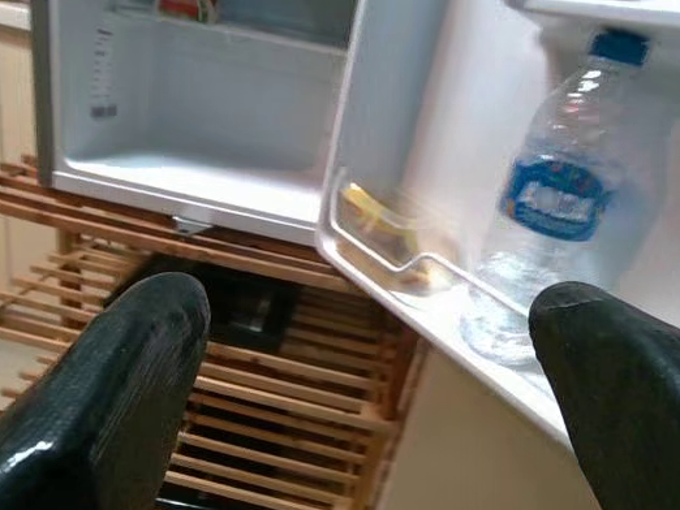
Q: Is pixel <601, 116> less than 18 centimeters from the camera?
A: nope
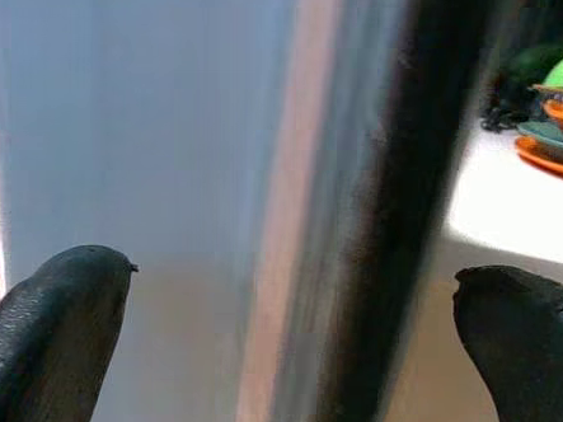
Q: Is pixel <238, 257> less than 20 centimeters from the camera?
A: yep
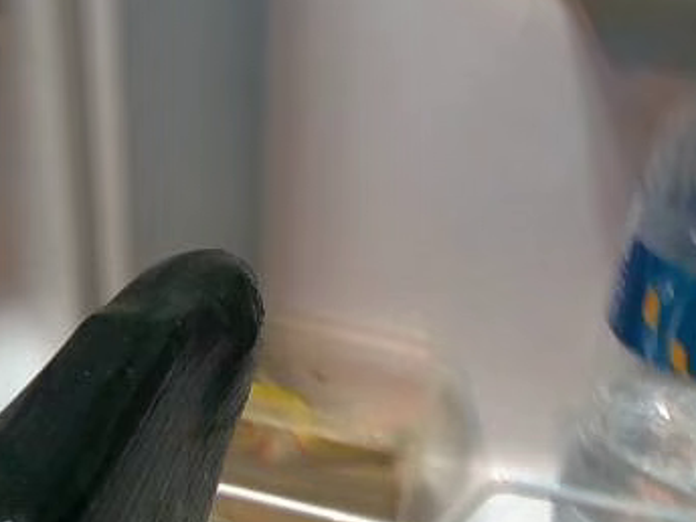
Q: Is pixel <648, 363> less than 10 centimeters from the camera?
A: nope
